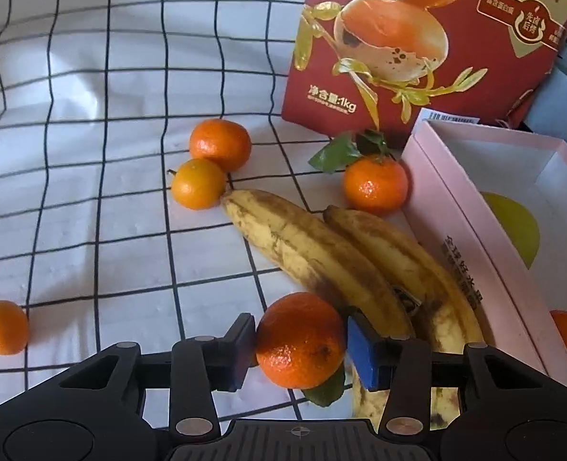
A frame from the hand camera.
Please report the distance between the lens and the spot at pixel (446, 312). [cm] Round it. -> Roughly 17 cm.
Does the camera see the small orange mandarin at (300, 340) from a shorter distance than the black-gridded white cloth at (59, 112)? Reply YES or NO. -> YES.
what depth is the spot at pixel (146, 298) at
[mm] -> I'd estimate 187 mm.
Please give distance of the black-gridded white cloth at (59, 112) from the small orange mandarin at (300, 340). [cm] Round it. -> approx 23 cm
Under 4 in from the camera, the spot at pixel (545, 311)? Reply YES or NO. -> NO.
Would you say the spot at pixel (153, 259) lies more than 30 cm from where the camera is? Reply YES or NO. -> NO.
